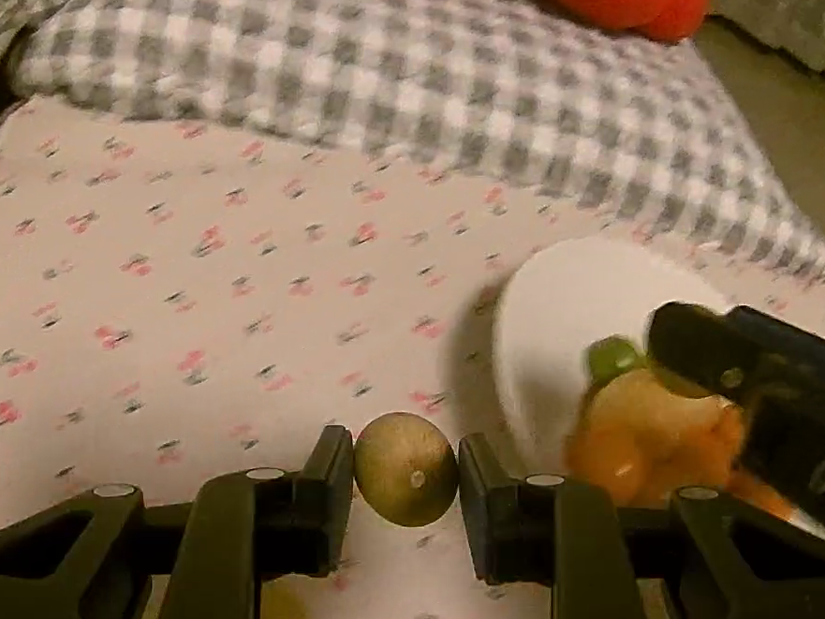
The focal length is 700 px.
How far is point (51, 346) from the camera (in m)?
0.285
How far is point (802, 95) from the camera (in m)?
1.851
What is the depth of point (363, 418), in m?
0.307
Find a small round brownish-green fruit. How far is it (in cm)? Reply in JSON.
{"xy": [405, 463], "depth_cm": 13.6}
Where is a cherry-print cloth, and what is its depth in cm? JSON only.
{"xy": [155, 306], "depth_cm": 31.7}
